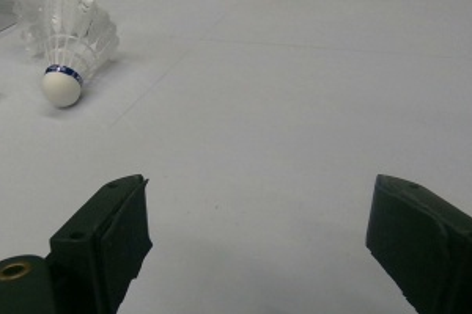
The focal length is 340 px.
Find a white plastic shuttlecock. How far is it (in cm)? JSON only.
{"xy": [74, 32], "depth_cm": 24.8}
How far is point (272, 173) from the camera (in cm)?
18.0
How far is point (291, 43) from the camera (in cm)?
28.0
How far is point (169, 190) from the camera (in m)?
0.180
